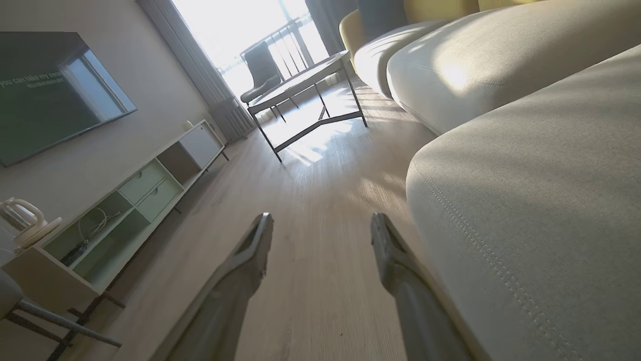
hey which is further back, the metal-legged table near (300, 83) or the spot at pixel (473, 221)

the metal-legged table near (300, 83)

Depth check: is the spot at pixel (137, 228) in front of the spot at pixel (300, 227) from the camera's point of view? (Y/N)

N

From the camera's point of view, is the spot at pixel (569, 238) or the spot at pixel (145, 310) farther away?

the spot at pixel (145, 310)

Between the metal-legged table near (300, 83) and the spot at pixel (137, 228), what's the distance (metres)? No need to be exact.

1.5 meters

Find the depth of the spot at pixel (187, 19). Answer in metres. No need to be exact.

3.5 meters

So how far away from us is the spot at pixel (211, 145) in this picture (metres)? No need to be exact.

2.6 meters

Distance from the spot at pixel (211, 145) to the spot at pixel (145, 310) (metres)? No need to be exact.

1.8 meters

